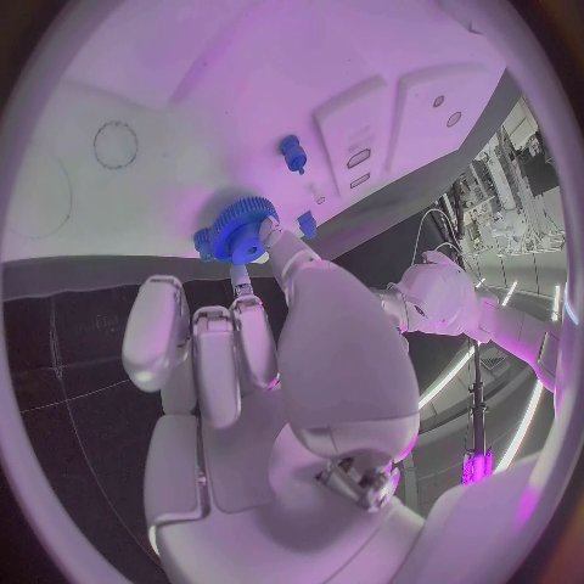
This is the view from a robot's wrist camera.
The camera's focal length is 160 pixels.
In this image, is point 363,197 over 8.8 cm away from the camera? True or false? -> true
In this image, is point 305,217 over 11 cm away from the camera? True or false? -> true
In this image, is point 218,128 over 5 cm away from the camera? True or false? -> true
